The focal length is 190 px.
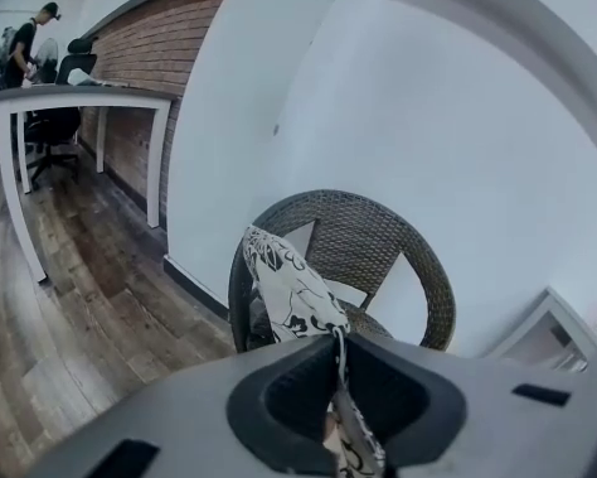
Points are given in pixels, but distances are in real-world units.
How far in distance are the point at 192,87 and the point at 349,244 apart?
2.307ft

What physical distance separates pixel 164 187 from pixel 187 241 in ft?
1.637

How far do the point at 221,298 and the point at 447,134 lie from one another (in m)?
0.991

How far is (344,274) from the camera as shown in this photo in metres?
0.556

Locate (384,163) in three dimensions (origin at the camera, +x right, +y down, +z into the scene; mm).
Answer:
(252, -231, 507)

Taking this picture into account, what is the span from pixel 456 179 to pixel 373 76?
0.403 m

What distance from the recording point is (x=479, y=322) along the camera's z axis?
52.9 cm

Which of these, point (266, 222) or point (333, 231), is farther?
point (333, 231)

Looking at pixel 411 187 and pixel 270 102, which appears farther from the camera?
pixel 411 187

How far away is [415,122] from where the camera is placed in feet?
1.411

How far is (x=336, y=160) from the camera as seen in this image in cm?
56.3

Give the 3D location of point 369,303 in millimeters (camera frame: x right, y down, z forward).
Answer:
(228, 214, 575)

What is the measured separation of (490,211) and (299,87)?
2.195 ft

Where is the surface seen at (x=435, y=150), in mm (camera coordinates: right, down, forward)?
(388, -264, 432)

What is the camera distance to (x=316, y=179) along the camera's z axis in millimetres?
611

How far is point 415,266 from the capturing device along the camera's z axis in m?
0.487

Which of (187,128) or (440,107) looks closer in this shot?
(440,107)

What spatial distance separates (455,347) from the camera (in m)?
0.606

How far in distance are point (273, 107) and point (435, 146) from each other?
0.459m

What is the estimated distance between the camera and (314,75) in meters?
0.402

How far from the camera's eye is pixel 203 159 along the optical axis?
557 millimetres
